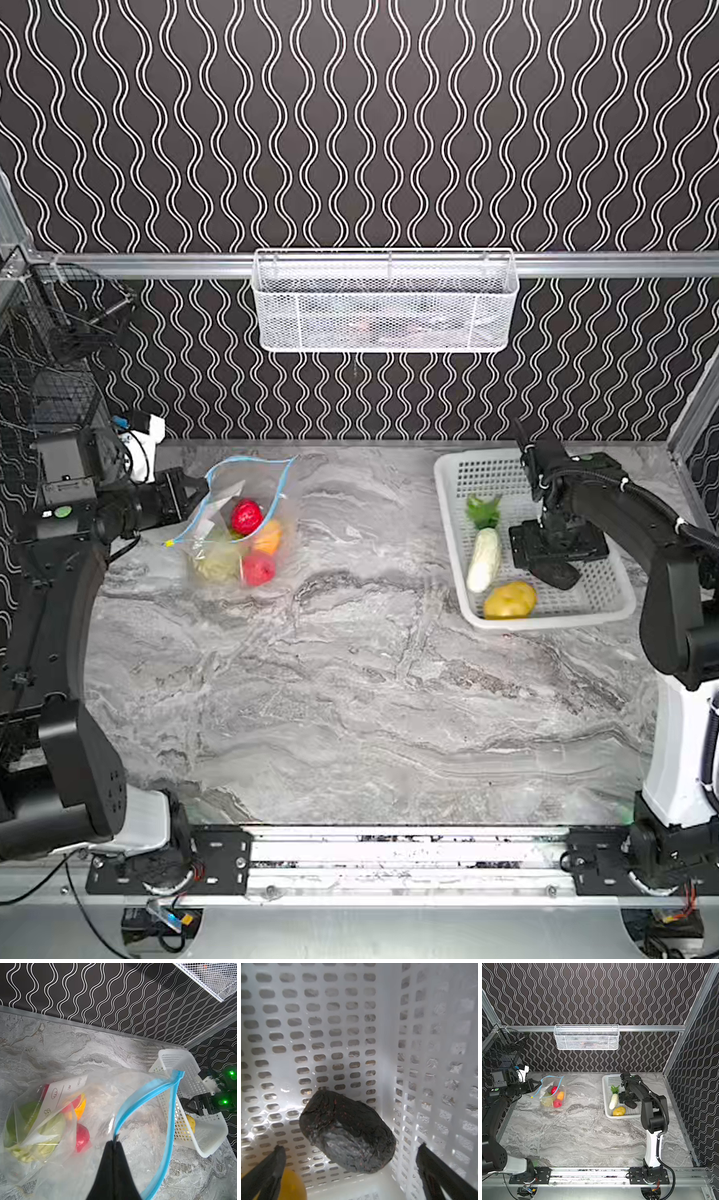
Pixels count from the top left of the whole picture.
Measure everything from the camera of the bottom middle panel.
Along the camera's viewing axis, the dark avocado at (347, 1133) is 10 cm out.
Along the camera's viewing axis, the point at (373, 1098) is 14 cm out.
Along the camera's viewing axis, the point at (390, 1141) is 11 cm out.
